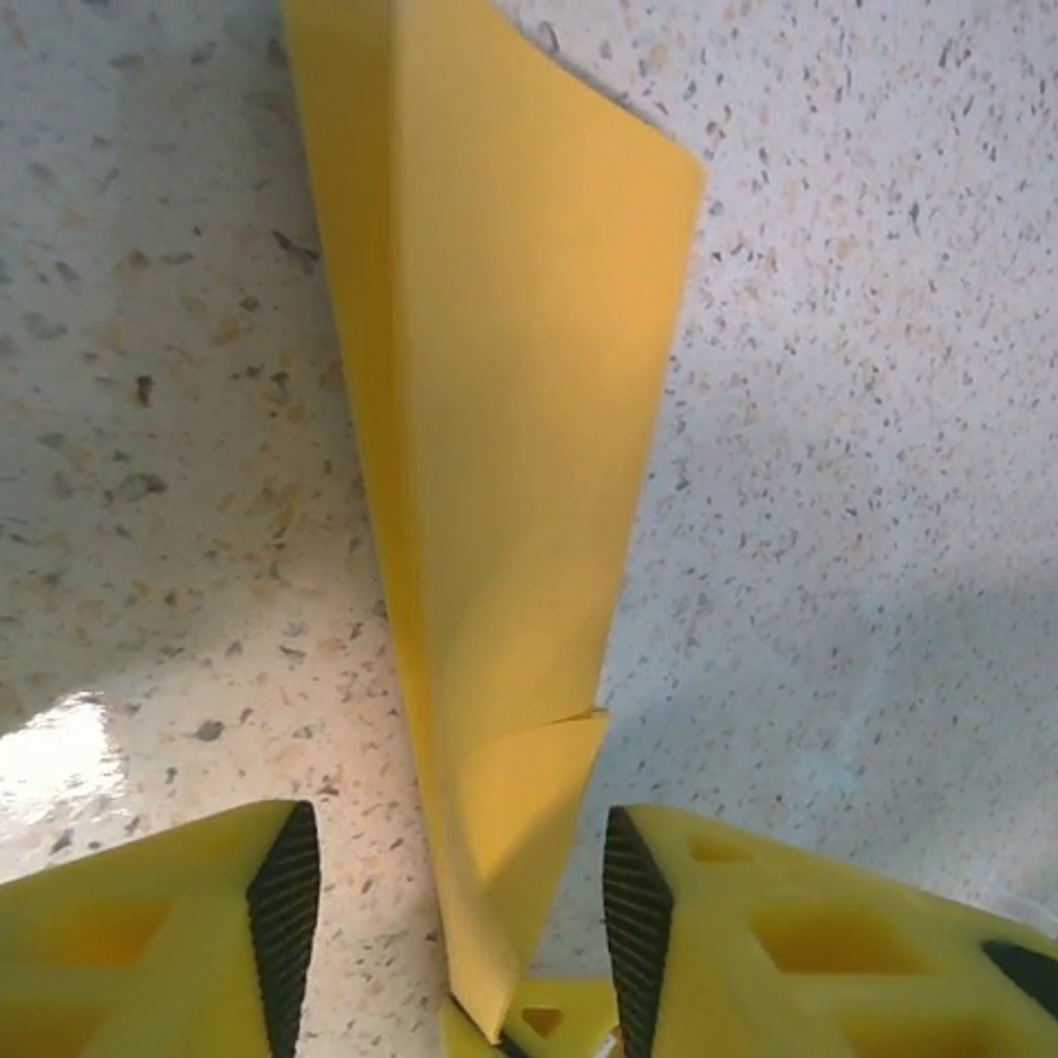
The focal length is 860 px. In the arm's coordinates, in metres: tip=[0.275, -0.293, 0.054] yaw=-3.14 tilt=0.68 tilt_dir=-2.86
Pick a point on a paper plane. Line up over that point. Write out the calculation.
Paper plane: at (505, 441)
Spot straight below the gripper: (284, 693)
Offset right in the picture ≈ 0.037 m
Offset up in the picture ≈ 0.033 m
Picture right, in the arm's axes = (cos(yaw), sin(yaw)) = (cos(-3.14), sin(-3.14)) = (-1.000, -0.002)
Picture up, in the arm's axes = (-sin(yaw), cos(yaw)) = (0.002, -1.000)
Move = offset right * picture right + offset up * picture up = 0.037 * (-1.000, -0.002) + 0.033 * (0.002, -1.000) = (-0.037, -0.033) m
Goal = tip + move = (0.275, -0.293) + (-0.037, -0.033) = (0.238, -0.326) m
Distance to move = sqrt((-0.037)^2 + (-0.033)^2) = 0.050 m
Already lined up (within 0.02 m)? 0.050 >= 0.02, so no
